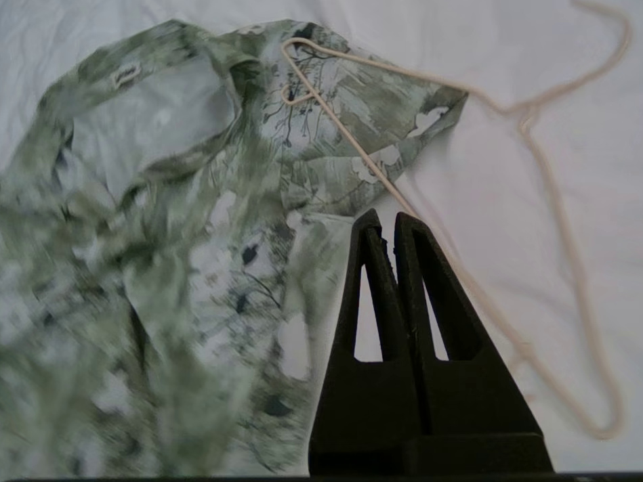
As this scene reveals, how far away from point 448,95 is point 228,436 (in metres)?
0.303

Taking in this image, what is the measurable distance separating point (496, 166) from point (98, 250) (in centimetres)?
33.8

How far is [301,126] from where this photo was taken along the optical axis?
1.235 ft

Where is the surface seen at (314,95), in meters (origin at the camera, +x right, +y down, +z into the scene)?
(-0.006, -0.124, 0.373)

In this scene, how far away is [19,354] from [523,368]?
1.478 feet

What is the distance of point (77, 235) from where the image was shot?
45.3cm

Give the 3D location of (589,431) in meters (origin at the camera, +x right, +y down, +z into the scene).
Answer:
(0.159, 0.114, 0.244)

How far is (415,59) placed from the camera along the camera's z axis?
360 millimetres

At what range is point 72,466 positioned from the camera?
0.377 meters

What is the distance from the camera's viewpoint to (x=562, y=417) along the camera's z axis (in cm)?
25.1

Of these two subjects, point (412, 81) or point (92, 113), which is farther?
point (92, 113)

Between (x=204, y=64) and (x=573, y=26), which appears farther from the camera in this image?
(x=204, y=64)

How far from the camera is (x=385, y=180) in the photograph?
0.328m

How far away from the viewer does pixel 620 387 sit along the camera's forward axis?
244 millimetres

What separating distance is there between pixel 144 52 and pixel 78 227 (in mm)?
190

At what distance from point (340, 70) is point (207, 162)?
0.149m

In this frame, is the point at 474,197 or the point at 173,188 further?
the point at 173,188

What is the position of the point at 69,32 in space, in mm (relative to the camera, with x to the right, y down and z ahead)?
(-325, -270, 593)

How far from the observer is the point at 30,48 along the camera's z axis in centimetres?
61.6

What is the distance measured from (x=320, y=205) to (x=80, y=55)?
418 millimetres

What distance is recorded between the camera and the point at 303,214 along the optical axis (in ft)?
1.124
